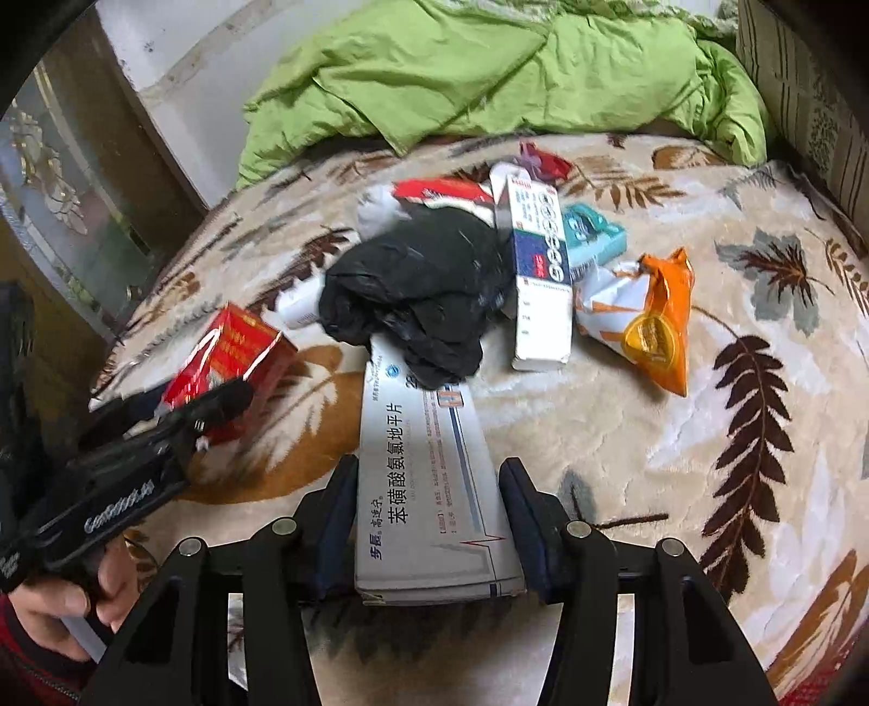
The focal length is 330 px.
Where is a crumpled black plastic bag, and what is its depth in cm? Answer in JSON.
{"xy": [419, 294], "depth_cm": 13.8}
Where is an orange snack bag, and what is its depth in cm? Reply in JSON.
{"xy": [652, 321], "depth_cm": 12.4}
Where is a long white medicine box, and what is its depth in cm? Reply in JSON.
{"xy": [429, 489], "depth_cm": 10.8}
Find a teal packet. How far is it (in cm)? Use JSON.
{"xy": [592, 234], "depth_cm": 20.2}
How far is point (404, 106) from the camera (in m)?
0.382
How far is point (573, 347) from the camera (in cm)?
17.5
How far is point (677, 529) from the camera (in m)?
0.102
